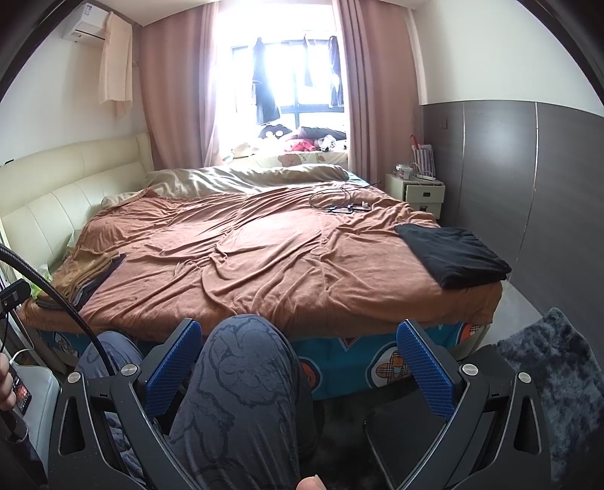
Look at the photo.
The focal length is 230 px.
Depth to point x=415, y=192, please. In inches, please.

53.9 in.

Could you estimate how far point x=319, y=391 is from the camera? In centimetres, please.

46.7 cm.

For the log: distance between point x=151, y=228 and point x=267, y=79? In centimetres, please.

126.7 cm.

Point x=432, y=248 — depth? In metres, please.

0.516 m.

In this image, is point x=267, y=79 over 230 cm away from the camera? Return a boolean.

False

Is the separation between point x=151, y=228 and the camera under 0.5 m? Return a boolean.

False

